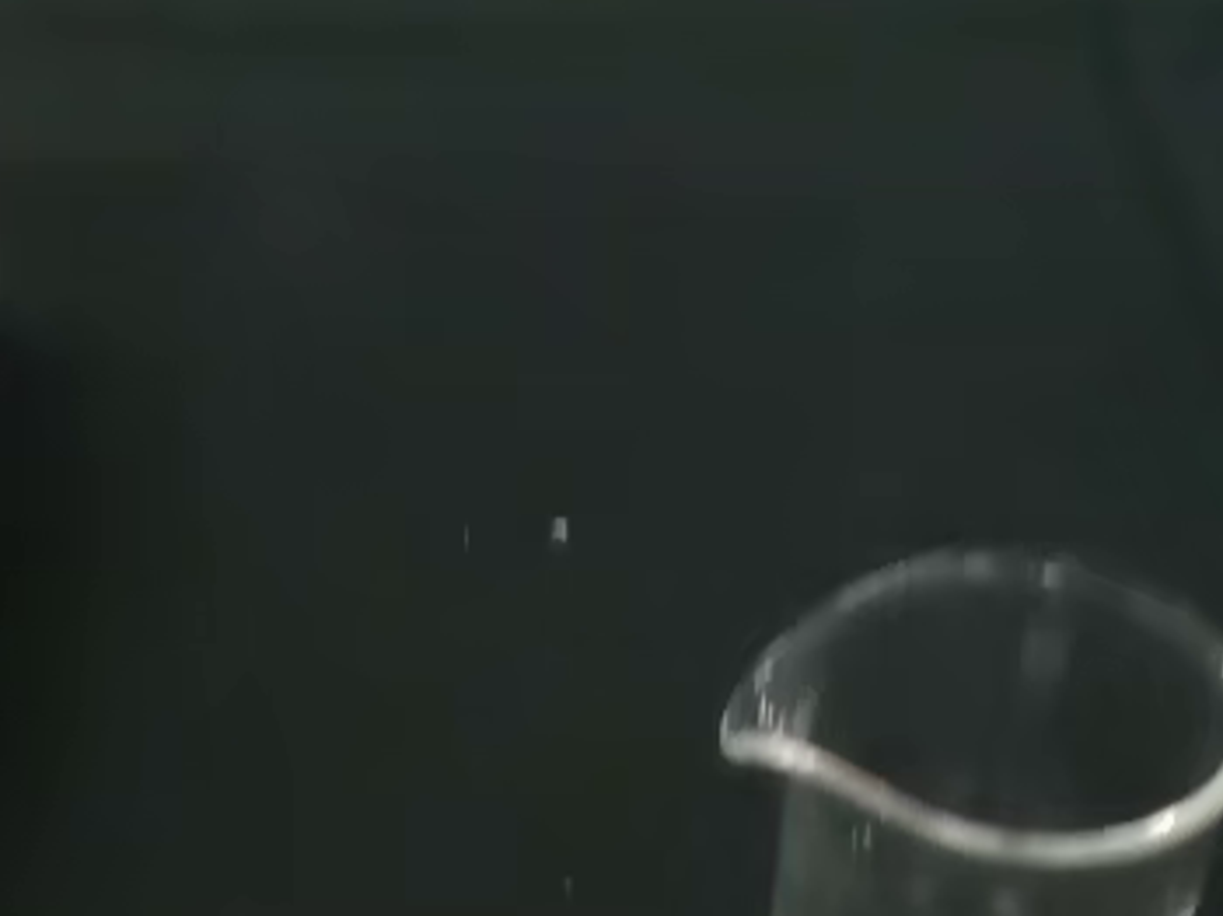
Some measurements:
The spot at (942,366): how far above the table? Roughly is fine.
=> around 0 centimeters
